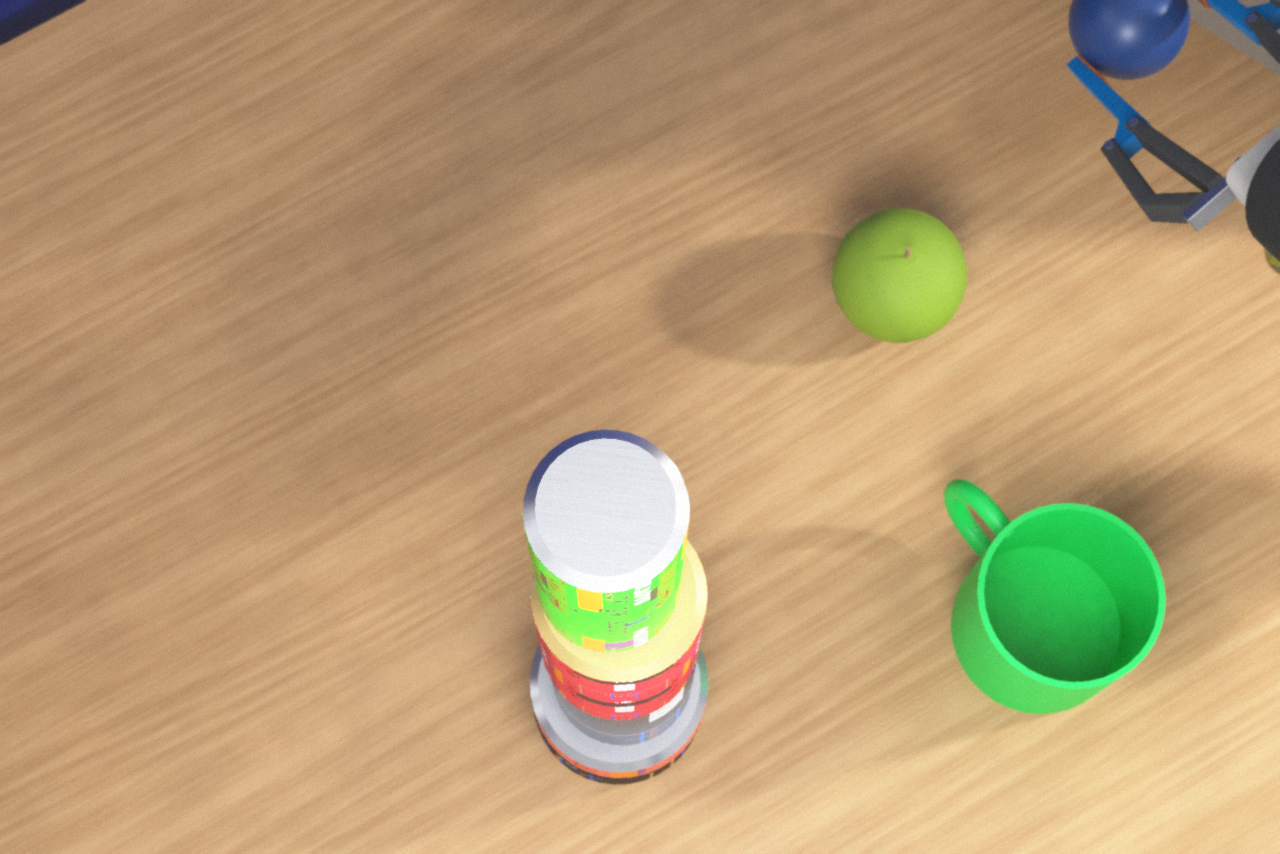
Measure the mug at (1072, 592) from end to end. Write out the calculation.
True size ≈ 10.2 cm
Endpoints: (955, 599), (1163, 587)
Size in pixels = √((1163 − 955)² + (599 − 587)²) = 208 px
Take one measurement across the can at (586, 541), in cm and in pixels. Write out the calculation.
True size ≈ 5.0 cm
Endpoints: (527, 541), (685, 541)
Size in pixels = 685 − 527 = 158 px
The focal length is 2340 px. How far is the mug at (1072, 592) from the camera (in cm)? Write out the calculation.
Depth = focal length × true size / size in pixels = 2340 × 10.2 / 208 = 114.8 cm
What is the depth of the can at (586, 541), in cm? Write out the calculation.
Depth = focal length × true size / size in pixels = 2340 × 5.0 / 158 = 74.1 cm
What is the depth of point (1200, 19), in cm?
126.1
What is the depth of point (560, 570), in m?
0.738
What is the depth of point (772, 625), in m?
1.184
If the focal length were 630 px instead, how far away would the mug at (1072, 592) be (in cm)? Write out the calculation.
Depth = focal length × true size / size in pixels = 630 × 10.2 / 208 = 30.9 cm
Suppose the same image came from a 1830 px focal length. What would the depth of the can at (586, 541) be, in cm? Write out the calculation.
Depth = focal length × true size / size in pixels = 1830 × 5.0 / 158 = 57.9 cm
